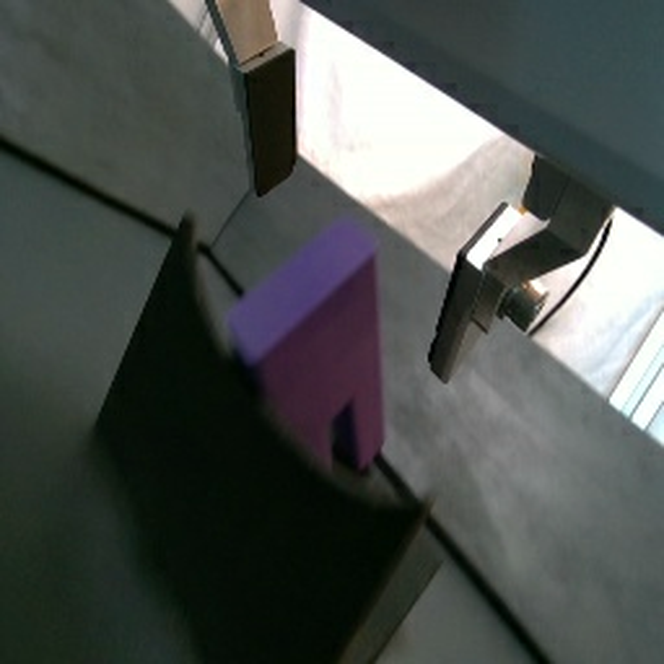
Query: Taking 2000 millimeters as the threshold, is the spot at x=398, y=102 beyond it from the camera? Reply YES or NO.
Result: NO.
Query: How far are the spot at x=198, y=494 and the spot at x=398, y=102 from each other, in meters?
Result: 0.611 meters.
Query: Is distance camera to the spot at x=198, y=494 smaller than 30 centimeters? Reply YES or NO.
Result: YES.
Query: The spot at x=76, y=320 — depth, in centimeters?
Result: 21.0 centimeters.
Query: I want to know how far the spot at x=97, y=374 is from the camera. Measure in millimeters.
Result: 189 millimeters.
